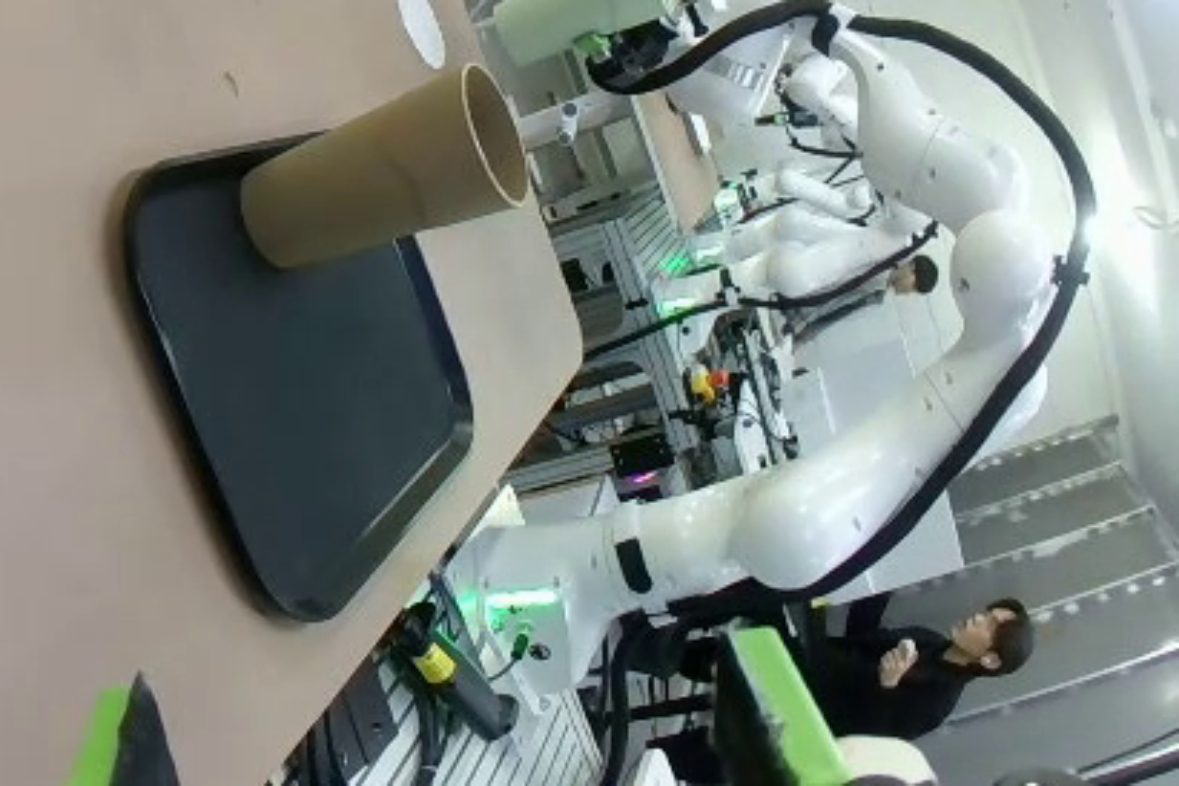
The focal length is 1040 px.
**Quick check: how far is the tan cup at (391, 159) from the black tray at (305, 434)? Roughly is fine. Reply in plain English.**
~7 inches

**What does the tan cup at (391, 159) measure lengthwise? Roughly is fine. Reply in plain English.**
Maybe 7 inches.

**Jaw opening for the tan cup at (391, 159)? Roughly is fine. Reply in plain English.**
About 3 inches, judging by the image.

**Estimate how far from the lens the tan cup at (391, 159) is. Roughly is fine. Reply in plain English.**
That's 22 inches.

